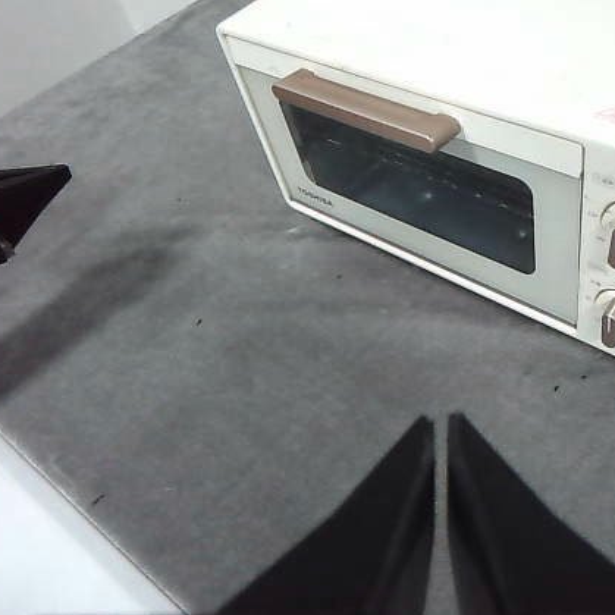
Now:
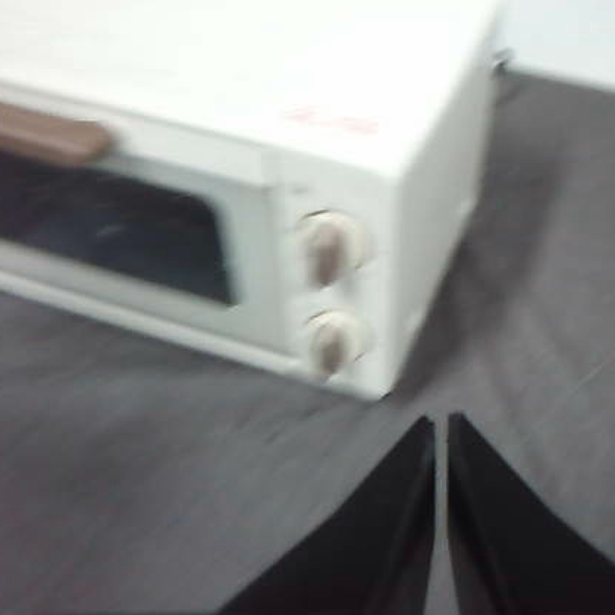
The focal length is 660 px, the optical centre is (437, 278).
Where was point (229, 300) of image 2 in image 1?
[528, 268]
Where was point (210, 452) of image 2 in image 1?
[497, 394]
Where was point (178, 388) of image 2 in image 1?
[474, 336]
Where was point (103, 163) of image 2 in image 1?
[444, 149]
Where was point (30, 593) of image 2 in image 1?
[359, 475]
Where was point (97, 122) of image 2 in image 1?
[446, 116]
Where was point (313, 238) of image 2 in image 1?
[611, 224]
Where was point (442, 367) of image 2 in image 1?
out of view
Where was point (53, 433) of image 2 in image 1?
[381, 357]
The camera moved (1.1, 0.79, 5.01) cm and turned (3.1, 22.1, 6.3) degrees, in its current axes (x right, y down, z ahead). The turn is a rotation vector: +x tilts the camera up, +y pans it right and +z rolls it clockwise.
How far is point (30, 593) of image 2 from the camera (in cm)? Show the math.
Same point in image 1: (359, 475)
Lens distortion: small
With the camera's turn undone = (359, 475) rotated by (-3.1, -22.1, -6.3) degrees = (99, 567)
Disparity in x = 99 - 30 = 69 px
Pixels from centre = 99 - 437 = -338 px
Depth = (focal length * move right - pixels from centre * move ahead) / disparity = (660 * 1.1 - (-338) * 5.01) / 69 = (726 - (-1693.38)) / 69 = 2419.38 / 69 = 35.1 cm
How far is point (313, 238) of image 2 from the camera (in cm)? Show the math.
Same point in image 1: (611, 224)
Lens distortion: small
With the camera's turn undone = (611, 224) rotated by (-3.1, -22.1, -6.3) degrees = (348, 257)
Disparity in x = 348 - 313 = 35 px
Pixels from centre = 348 - 437 = -89 px
Depth = (focal length * move right - pixels from centre * move ahead) / disparity = (660 * 1.1 - (-89) * 5.01) / 35 = (726 - (-445.89)) / 35 = 1171.89 / 35 = 33.5 cm
